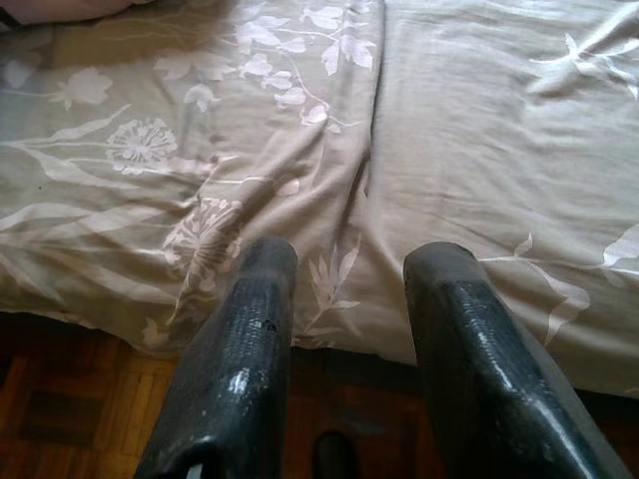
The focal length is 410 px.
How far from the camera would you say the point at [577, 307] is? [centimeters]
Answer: 32.1 cm
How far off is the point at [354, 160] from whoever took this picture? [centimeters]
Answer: 33.3 cm
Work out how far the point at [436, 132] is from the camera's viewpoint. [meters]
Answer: 0.356 m
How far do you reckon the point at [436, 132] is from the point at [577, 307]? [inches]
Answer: 7.3 in
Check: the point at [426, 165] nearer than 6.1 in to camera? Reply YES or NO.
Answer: NO
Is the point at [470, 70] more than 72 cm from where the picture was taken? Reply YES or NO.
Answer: NO
